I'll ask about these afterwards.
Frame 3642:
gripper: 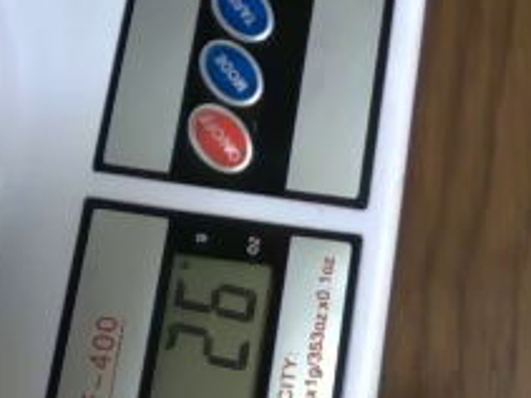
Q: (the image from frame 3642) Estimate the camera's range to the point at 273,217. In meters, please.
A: 0.166 meters
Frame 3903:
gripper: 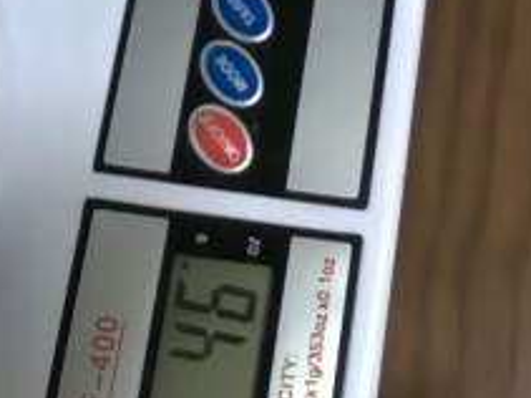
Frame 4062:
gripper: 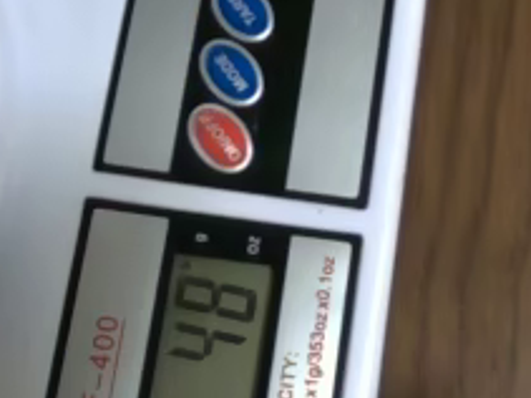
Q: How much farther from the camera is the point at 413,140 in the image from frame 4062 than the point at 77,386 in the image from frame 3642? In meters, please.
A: 0.025 meters
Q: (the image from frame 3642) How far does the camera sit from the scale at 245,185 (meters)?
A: 0.168 meters
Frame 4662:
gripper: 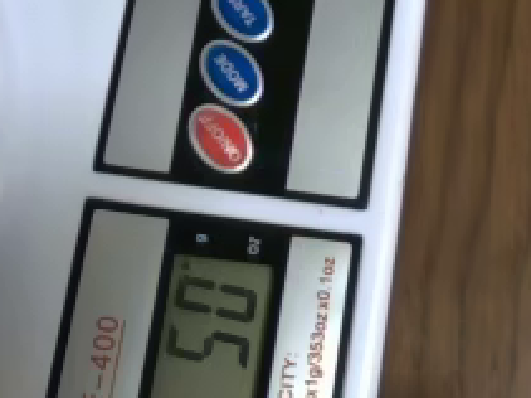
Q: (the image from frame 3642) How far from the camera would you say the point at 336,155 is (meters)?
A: 0.169 meters
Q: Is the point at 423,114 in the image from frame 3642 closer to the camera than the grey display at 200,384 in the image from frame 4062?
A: no
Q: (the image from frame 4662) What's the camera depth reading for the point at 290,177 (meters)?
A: 0.168 meters
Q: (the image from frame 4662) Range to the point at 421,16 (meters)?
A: 0.177 meters
